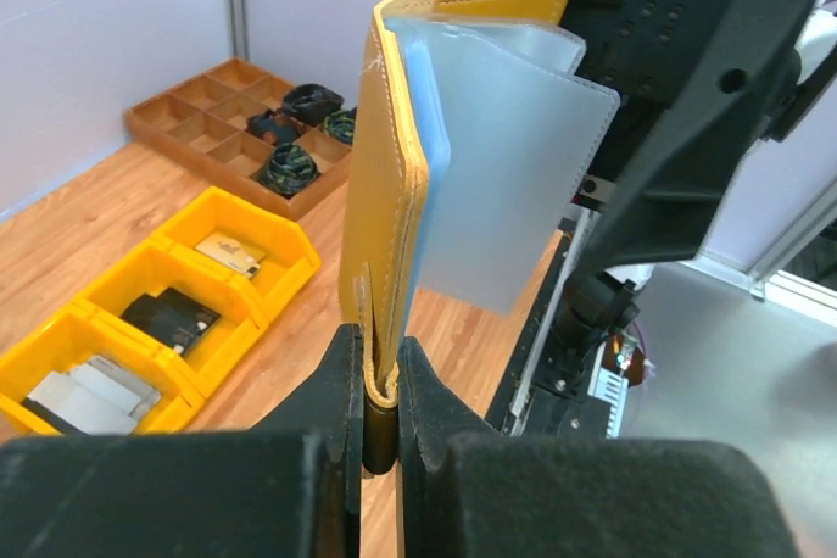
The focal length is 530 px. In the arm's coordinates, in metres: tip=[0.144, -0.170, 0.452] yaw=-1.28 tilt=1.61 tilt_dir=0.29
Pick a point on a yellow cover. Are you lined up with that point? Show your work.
Yellow cover: at (384, 245)
Spot straight below the gripper: (385, 341)
Error right in the image ≈ -0.006 m
Error up in the image ≈ -0.012 m, ignoring height (the point only appears above the landing spot because of the viewpoint)
Image right, in the arm's axes = (cos(yaw), sin(yaw)) = (cos(-1.28), sin(-1.28)) = (0.287, -0.958)
Image up, in the arm's axes = (-sin(yaw), cos(yaw)) = (0.958, 0.287)
Move = error right * image right + error up * image up = -0.006 * (0.287, -0.958) + (-0.012) * (0.958, 0.287) = (-0.013, 0.002) m
Target = tip + move = (0.144, -0.170) + (-0.013, 0.002) = (0.131, -0.168) m
Length of the move = sqrt((-0.013)^2 + 0.002^2) = 0.013 m
Lined up (within 0.02 m)? 0.013 < 0.02, so yes
